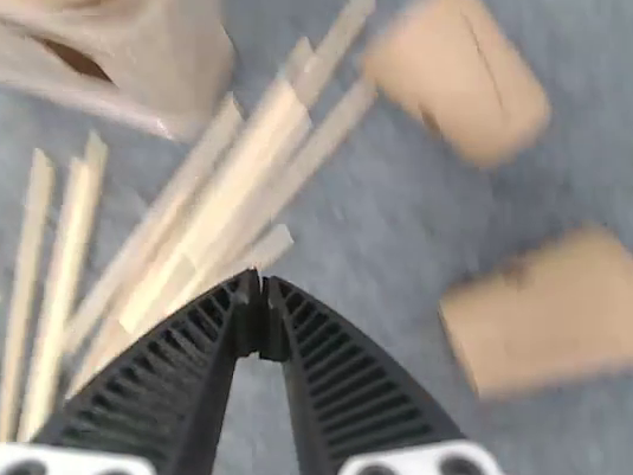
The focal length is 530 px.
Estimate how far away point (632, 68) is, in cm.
33.2
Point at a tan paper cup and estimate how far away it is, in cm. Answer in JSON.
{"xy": [569, 312], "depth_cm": 24.7}
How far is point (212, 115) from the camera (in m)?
0.31
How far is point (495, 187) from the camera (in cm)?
31.9
